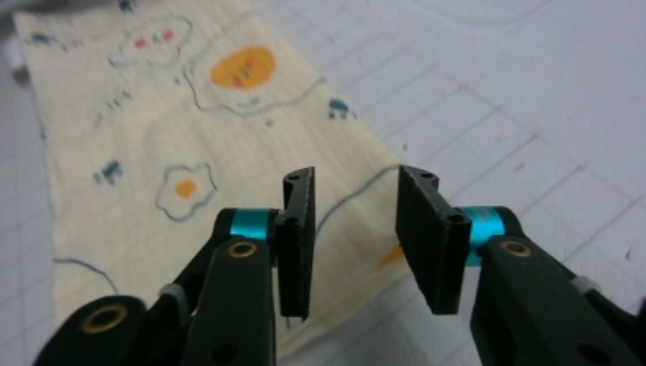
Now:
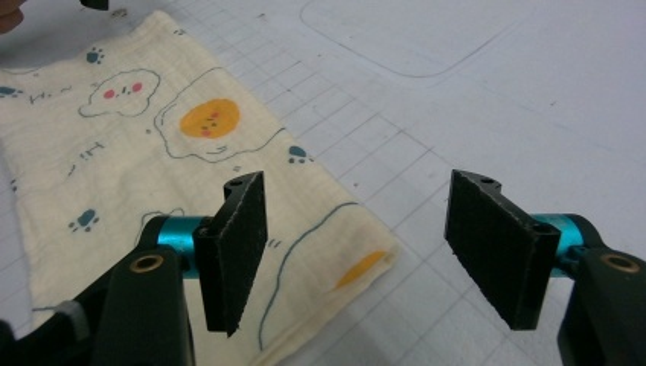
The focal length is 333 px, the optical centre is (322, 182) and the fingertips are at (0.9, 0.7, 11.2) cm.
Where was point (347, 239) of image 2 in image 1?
[394, 209]
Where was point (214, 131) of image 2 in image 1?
[246, 82]
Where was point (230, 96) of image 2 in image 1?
[266, 44]
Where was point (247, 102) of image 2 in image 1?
[284, 51]
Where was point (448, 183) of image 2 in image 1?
[518, 150]
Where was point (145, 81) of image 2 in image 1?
[176, 29]
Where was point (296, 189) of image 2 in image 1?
[335, 148]
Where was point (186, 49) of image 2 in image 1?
out of view
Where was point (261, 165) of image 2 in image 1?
[297, 120]
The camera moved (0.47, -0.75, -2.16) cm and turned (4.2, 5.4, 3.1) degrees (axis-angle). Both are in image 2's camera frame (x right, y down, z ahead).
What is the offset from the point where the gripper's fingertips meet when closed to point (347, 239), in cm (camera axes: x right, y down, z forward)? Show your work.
Match in image 1: (394, 209)
Lens distortion: small
Corrected for the turn = (394, 209) rotated by (-4.2, -5.4, -3.1) degrees = (364, 230)
Disparity in x = 364 - 347 = 17 px
Pixels from centre = 364 - 322 = 42 px
Depth = (focal length * move right - pixels from centre * move ahead) / disparity = (333 * 0.47 - 42 * (-2.16)) / 17 = (156.51 - (-90.72)) / 17 = 247.23 / 17 = 14.5 cm
Right of the camera = (x - centre x) * depth / focal length = (347 - 322) * 14.5 / 333 = 1.1 cm
Down from the camera = (y - centre y) * depth / focal length = (239 - 182) * 14.5 / 333 = 2.5 cm
Offset = (right, down, depth) - fingertips = (1.1, 2.5, 14.5) - (0.9, 0.7, 11.2) = (0.2, 1.8, 3.3) cm
Between the fingers? no
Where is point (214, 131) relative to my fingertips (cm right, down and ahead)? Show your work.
Match in image 1: (246, 82)
Lens distortion: small
Corrected for the turn = (246, 82) rotated by (-4.2, -5.4, -3.1) degrees = (209, 111)
Disparity in y = 111 - 131 = -20 px
Pixels from centre = 111 - 182 = -71 px
Depth = (focal length * move down - pixels from centre * move ahead) / disparity = (333 * (-0.75) - (-71) * (-2.16)) / (-20) = (-249.75 - 153.36) / (-20) = -403.11 / (-20) = 20.2 cm
Right of the camera = (x - centre x) * depth / focal length = (214 - 322) * 20.2 / 333 = -6.6 cm
Down from the camera = (y - centre y) * depth / focal length = (131 - 182) * 20.2 / 333 = -3.1 cm
Offset = (right, down, depth) - fingertips = (-6.6, -3.1, 20.2) - (0.9, 0.7, 11.2) = (-7.5, -3.8, 9.0) cm
Between the fingers? no
